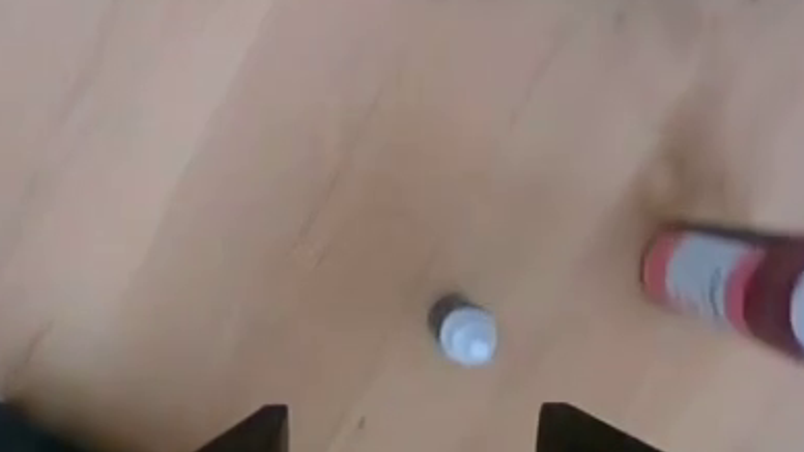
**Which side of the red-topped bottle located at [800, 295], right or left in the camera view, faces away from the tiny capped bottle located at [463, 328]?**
right

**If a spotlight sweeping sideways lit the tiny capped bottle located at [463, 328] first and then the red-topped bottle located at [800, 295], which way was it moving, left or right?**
right

